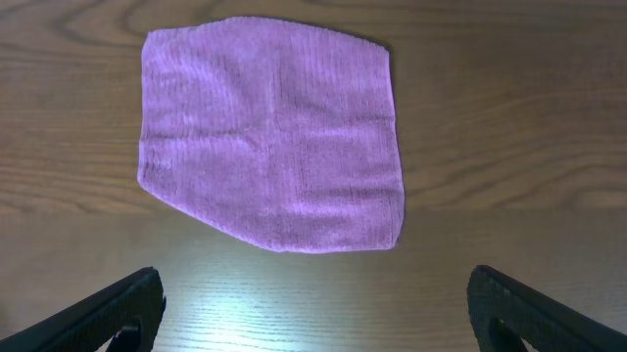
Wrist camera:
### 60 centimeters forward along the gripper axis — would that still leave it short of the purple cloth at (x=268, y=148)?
nope

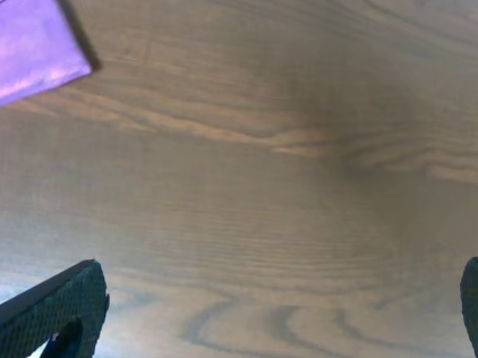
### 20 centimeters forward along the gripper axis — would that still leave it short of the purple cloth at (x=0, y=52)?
yep

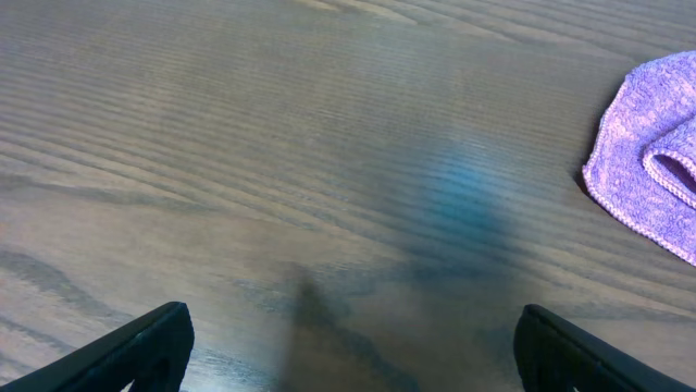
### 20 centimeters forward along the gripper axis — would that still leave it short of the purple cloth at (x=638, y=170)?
nope

